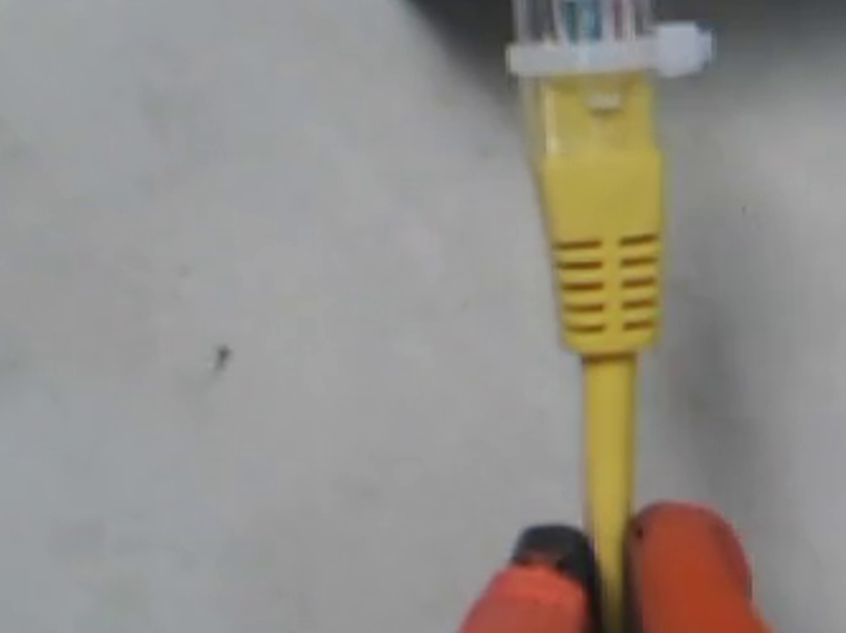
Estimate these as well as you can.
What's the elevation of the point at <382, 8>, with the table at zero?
About 0.0 cm.
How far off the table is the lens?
About 14.9 cm.
